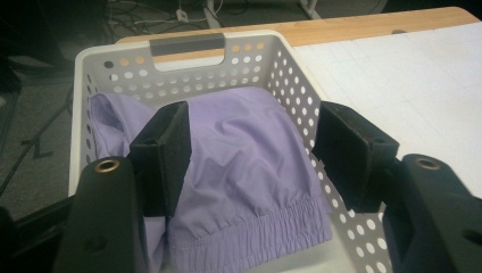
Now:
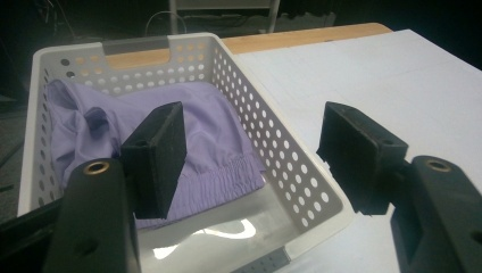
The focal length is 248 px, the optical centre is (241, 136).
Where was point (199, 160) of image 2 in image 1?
[259, 201]
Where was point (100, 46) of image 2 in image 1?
[147, 45]
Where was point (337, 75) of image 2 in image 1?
[410, 81]
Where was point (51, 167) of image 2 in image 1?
hidden
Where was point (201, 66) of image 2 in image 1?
[257, 68]
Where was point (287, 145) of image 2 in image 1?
hidden
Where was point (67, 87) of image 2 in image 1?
[112, 103]
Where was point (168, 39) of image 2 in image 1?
[225, 38]
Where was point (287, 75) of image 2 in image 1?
[350, 78]
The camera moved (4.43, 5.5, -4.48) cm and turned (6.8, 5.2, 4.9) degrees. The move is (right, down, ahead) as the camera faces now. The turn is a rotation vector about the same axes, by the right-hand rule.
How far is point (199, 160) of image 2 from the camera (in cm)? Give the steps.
Match in image 1: (259, 201)
Lens distortion: small
Without the rotation = (259, 201) rotated by (-6.8, -5.2, -4.9) degrees = (244, 232)
Disparity in y = 232 − 160 = 72 px
Pixels from centre = 232 − 136 = 96 px
Depth = (focal length × move down − pixels from centre × move ahead) ÷ disparity = (248 × 5.5 − 96 × (-4.48)) ÷ 72 = (1364 − (-430.08)) ÷ 72 = 1794.08 ÷ 72 = 24.9 cm
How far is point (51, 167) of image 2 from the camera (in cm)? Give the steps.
Match in image 1: hidden, so can't triangulate
Depth ≈ 20.3 cm
